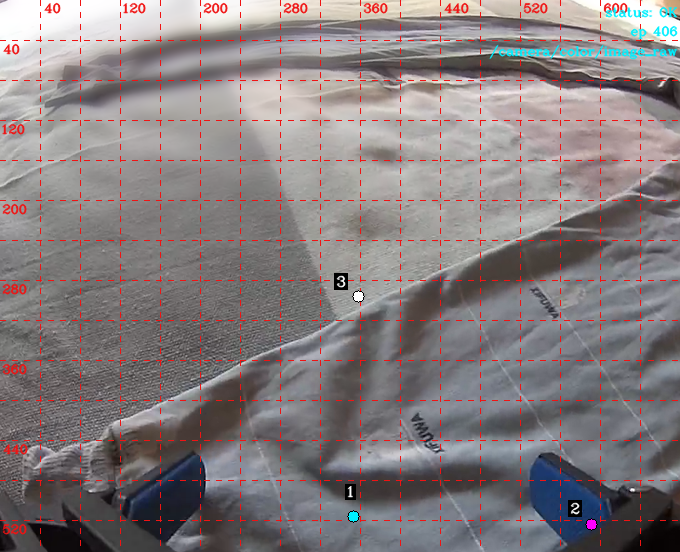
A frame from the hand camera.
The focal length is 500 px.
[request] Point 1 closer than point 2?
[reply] No
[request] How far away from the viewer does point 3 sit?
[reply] 214 mm
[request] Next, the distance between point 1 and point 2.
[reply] 78 mm
